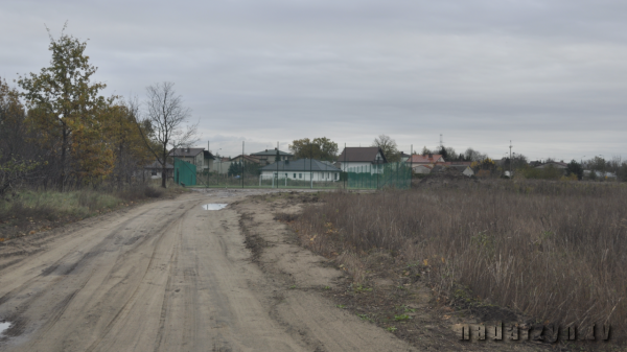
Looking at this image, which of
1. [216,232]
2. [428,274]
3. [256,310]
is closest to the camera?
[256,310]

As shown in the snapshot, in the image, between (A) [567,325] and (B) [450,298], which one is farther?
(B) [450,298]

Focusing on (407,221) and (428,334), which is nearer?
(428,334)

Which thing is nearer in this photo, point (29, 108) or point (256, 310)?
point (256, 310)

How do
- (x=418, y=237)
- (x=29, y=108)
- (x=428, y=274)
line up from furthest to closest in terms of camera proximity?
(x=29, y=108) > (x=418, y=237) > (x=428, y=274)

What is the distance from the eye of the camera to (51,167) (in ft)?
71.4

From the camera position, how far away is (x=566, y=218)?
11.3 meters

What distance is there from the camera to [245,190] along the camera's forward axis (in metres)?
38.8

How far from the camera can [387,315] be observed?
5.86 m

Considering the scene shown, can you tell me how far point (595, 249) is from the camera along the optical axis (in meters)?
8.53

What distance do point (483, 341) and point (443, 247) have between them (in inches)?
148

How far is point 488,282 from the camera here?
6230 mm

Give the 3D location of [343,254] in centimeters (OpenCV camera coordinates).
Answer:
(62, 164, 937)

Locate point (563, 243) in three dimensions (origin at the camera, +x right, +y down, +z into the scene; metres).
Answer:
(5.09, 1.38, 9.12)

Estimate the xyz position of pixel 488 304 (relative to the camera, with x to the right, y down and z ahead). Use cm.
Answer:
(227, 167, 582)

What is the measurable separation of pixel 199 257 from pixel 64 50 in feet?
57.3

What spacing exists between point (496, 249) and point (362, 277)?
8.12 feet

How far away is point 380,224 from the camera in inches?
448

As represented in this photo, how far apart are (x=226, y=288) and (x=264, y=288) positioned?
2.01ft

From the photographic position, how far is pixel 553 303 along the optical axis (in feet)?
17.5

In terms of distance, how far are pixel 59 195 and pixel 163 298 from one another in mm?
14008

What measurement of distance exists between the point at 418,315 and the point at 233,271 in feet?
12.8

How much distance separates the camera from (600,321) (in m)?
4.82
